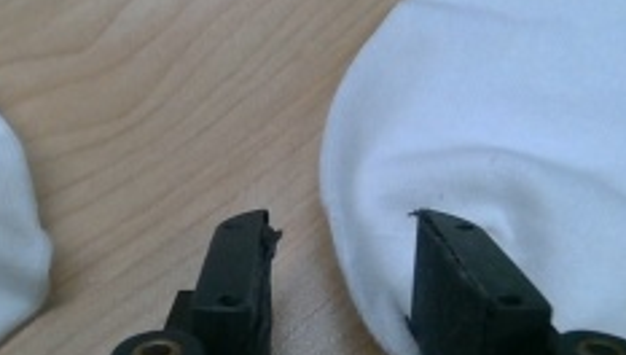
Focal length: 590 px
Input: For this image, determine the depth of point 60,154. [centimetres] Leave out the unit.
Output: 13.2
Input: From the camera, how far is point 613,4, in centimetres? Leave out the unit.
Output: 15.6
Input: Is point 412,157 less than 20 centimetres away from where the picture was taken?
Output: Yes.
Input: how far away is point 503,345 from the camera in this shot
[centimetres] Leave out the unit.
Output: 7.0
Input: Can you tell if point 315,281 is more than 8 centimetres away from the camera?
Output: Yes.
